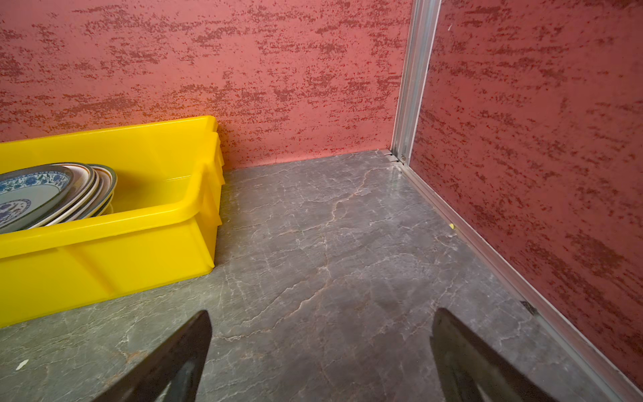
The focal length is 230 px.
Prompt: find the forward offset of the yellow plastic bin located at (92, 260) from the fingertips along the gripper's pointing direction
Response: 88 millimeters

Prompt: I'm aiming for the yellow plastic bin: left or right from here?
Response: left

